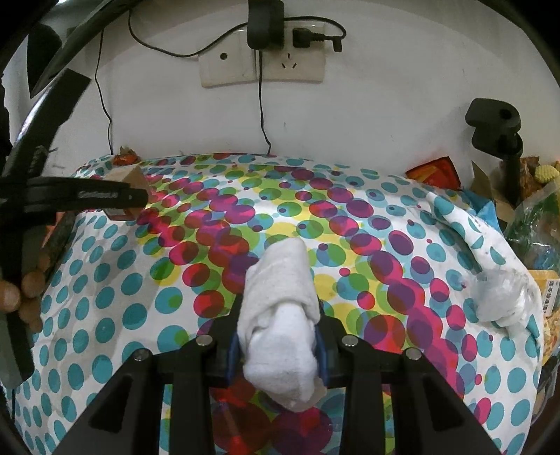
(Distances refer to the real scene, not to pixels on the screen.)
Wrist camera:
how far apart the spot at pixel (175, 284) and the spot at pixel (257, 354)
Around 11.1 centimetres.
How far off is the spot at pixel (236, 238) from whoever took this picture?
18.9 centimetres, roughly.
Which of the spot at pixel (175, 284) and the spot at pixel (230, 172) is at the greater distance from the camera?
The spot at pixel (230, 172), by depth.
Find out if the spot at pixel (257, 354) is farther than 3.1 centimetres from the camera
Yes
